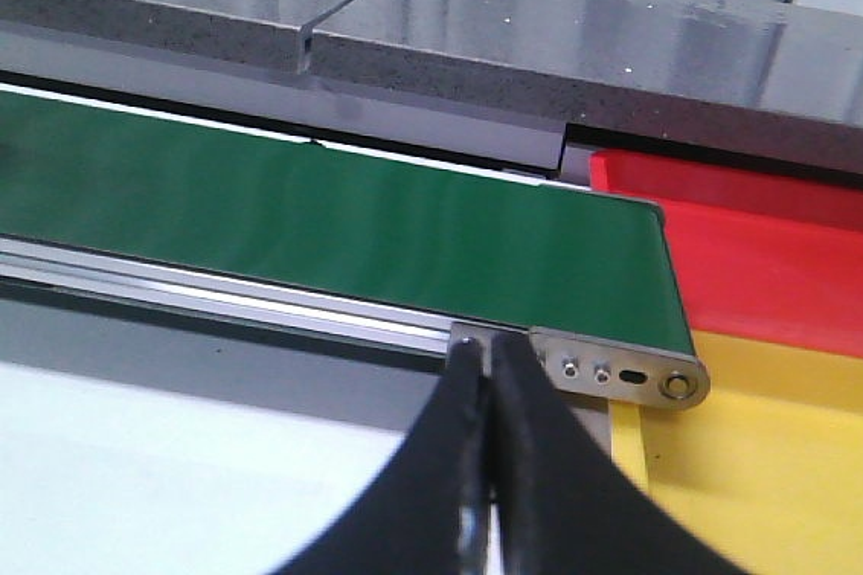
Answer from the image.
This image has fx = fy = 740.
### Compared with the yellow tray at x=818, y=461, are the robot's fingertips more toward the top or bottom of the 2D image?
Top

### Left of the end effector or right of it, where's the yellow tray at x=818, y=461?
Right

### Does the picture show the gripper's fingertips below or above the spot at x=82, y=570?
Above

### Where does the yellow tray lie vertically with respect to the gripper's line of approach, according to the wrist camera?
18.3 cm down

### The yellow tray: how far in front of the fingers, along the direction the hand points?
About 20.0 cm

